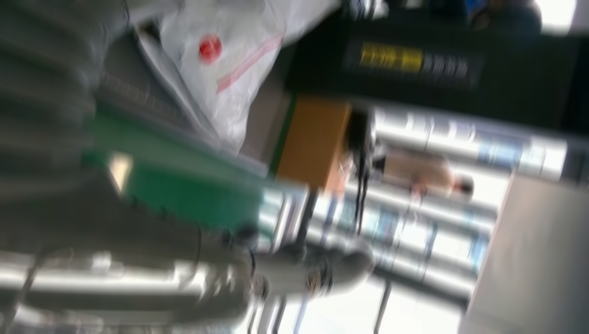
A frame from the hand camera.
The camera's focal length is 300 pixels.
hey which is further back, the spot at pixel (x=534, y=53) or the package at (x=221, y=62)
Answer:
The spot at pixel (x=534, y=53)
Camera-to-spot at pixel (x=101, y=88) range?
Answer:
0.235 metres
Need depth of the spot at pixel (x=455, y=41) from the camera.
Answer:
0.436 metres
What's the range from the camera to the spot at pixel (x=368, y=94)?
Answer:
0.468 metres
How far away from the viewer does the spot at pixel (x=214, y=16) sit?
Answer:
0.246 metres
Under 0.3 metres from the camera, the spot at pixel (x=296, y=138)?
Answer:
Nope
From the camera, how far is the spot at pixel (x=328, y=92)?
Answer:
0.490 metres
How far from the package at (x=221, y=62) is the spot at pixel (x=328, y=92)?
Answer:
0.255 metres
